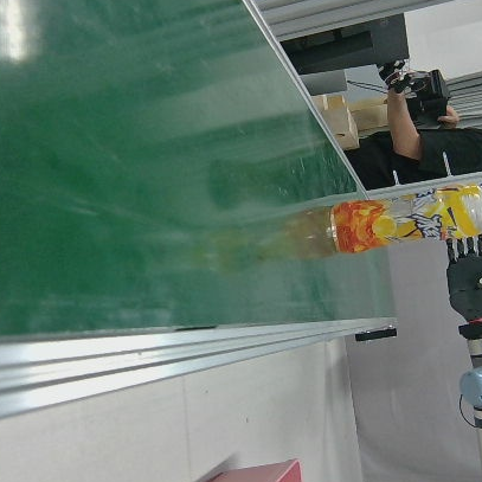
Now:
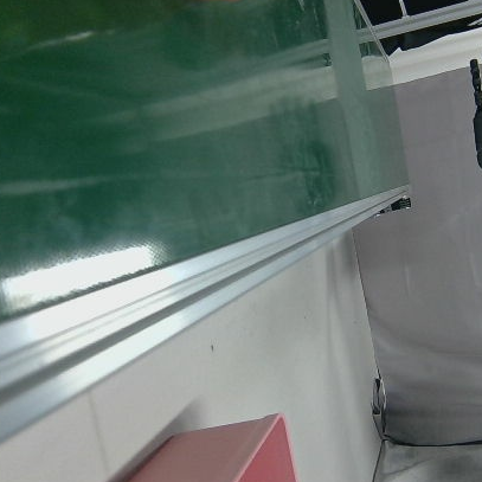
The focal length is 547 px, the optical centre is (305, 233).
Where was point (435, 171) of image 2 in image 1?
[418, 308]
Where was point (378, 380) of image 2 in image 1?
out of view
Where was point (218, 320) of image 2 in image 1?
[251, 401]
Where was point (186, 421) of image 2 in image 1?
[230, 464]
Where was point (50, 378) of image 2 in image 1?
[279, 342]
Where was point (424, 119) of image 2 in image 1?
[410, 265]
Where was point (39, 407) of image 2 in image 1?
[277, 348]
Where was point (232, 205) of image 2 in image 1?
[309, 306]
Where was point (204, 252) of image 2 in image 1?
[302, 322]
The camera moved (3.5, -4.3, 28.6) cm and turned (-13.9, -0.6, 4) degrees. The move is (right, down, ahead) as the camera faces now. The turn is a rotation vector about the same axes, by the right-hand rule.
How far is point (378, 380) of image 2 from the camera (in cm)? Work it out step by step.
In image 1: out of view, so can't triangulate
Depth ≈ 150.7 cm
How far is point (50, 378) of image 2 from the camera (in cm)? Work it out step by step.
In image 1: (279, 342)
Lens distortion: small
Corrected for the turn = (279, 342) rotated by (13.9, 0.6, -4) degrees = (288, 209)
Disparity in x = 288 − 50 = 238 px
Pixels from centre = 288 − 305 = -17 px
Depth = (focal length × move right − pixels from centre × move ahead) ÷ disparity = (547 × 3.5 − (-17) × 28.6) ÷ 238 = (1914.5 − (-486.2)) ÷ 238 = 2400.7 ÷ 238 = 10.1 cm
